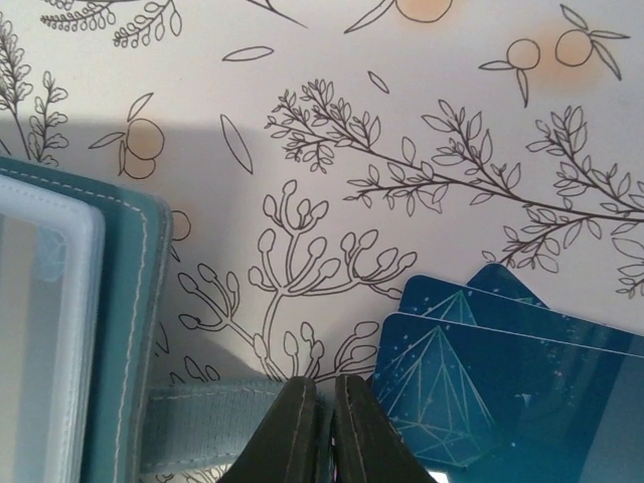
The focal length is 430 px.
depth to the surface at (243, 421)	10.2 cm
the surface at (291, 83) camera depth	9.0 cm
measured distance the surface at (143, 347) to the surface at (390, 375)	5.4 cm
